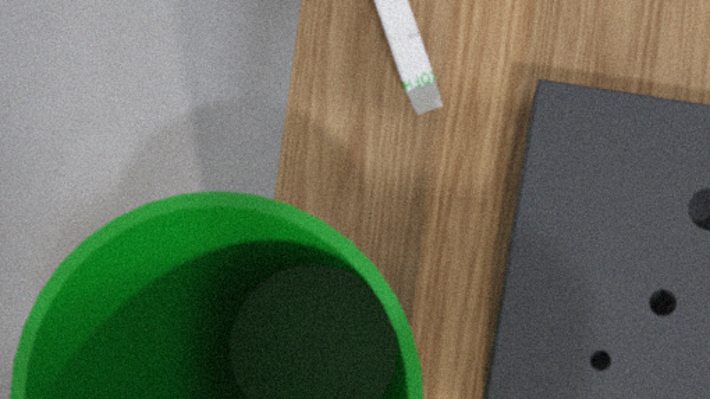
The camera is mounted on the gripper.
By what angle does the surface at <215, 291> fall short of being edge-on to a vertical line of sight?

approximately 7°

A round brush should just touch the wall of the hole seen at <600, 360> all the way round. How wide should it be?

approximately 6 mm

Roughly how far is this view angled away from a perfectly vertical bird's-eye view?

approximately 9°

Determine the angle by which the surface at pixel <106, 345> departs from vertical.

approximately 7°

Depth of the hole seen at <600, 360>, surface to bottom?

approximately 9 mm

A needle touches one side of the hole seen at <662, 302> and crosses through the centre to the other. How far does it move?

approximately 7 mm

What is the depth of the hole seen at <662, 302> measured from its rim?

approximately 12 mm

